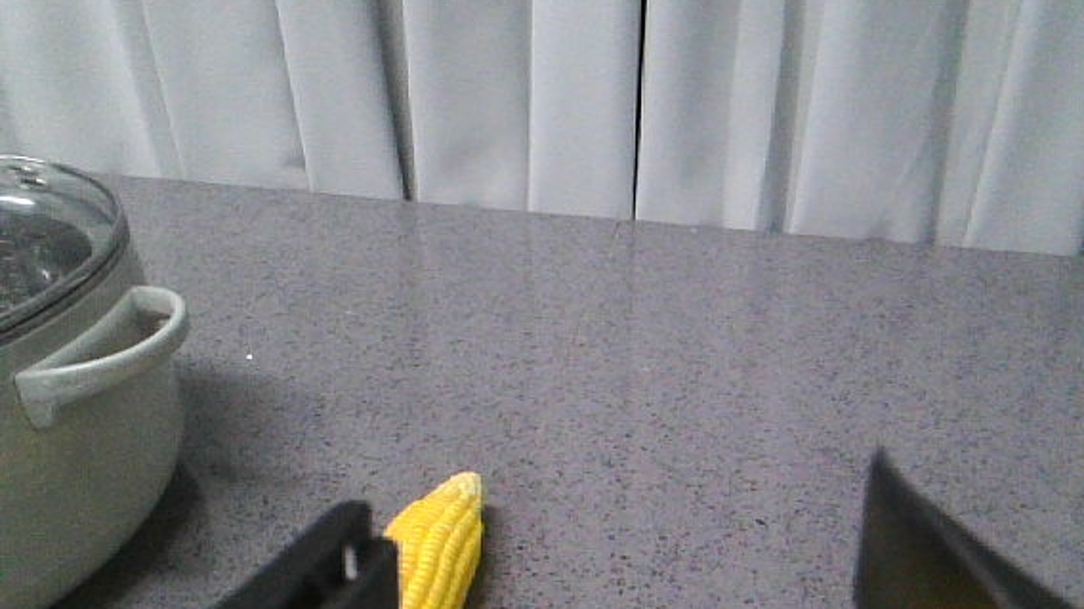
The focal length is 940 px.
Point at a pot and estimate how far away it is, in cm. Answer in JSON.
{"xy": [90, 407], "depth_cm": 37.0}
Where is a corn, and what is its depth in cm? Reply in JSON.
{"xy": [439, 531], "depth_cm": 39.1}
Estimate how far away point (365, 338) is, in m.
0.61
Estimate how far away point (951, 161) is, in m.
0.74
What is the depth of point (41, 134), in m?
0.84
